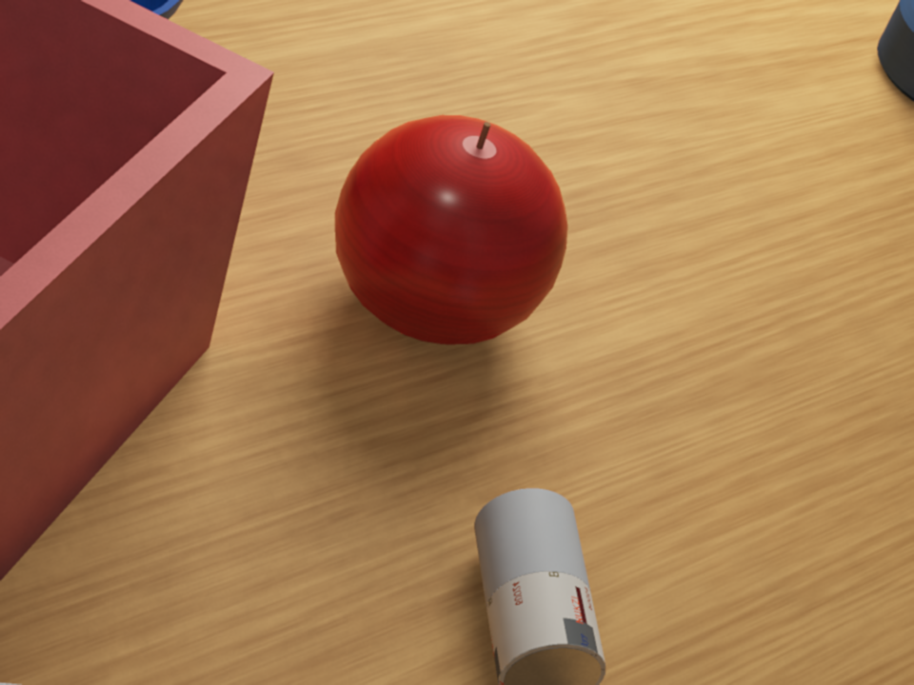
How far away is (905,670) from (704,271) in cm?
19.6

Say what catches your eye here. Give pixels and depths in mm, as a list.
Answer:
- battery [537, 591]: 535 mm

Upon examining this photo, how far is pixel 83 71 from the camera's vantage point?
55.4cm

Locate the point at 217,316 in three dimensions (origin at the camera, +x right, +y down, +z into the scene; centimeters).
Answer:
(-8.6, -0.9, 63.0)

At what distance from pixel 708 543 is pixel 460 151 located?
0.16 meters

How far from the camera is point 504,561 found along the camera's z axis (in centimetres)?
54.7

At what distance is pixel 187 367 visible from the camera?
1.980 ft

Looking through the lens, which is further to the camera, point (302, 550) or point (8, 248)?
point (8, 248)

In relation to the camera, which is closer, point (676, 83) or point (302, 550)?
point (302, 550)

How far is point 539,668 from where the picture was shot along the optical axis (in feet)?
1.73

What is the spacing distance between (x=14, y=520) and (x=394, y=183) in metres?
0.18

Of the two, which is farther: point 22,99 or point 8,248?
point 8,248

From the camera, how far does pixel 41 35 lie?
553mm

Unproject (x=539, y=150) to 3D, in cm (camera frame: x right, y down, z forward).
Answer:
(3.5, -8.2, 75.4)

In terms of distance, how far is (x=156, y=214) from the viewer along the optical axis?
1.638 ft

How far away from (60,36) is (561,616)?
23.7cm

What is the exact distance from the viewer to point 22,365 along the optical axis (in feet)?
1.50

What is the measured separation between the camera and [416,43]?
2.584 ft
